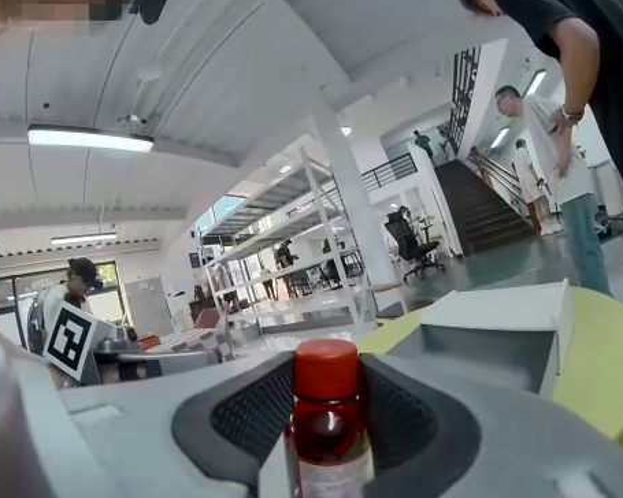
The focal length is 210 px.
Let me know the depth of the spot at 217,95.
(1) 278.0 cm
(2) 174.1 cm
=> (2)
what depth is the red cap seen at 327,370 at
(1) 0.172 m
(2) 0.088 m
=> (2)
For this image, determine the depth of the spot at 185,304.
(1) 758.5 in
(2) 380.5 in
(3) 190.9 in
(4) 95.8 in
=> (3)
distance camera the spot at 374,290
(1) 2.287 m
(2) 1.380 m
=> (2)
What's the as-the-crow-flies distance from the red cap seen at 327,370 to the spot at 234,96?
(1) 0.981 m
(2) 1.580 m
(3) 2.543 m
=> (3)
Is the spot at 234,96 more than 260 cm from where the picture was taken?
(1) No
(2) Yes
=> (1)
